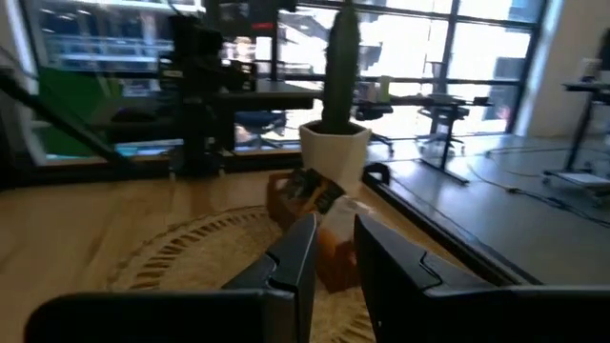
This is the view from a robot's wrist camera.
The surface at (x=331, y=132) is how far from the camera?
0.605 m
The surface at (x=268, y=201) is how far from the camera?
0.549 m
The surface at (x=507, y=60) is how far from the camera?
4.322 m
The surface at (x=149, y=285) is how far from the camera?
0.368 m
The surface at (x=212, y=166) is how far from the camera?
0.709 m
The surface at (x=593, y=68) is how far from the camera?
2.809 m
